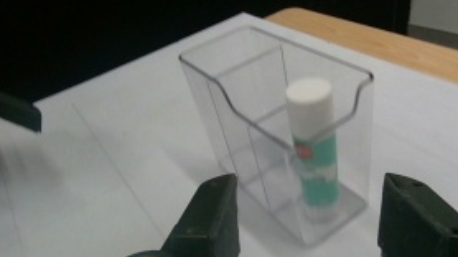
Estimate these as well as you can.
Operator: Can you tell how far the small bottle is from the camera? Answer in mm.
Robot: about 219 mm
Operator: Give me a length estimate for the small bottle. Answer in mm.
Robot: about 90 mm
